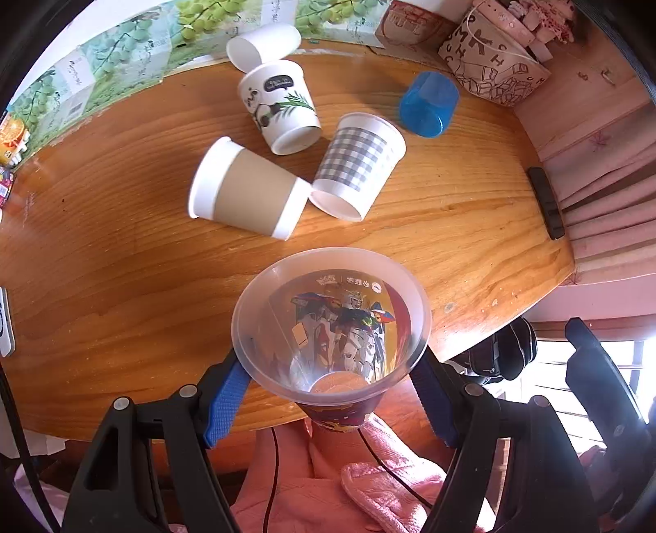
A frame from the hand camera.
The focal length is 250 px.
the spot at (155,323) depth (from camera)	0.19 metres
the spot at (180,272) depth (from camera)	0.20 metres
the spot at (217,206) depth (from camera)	0.17 metres
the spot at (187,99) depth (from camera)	0.22 metres
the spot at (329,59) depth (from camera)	0.28 metres
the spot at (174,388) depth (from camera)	0.18 metres
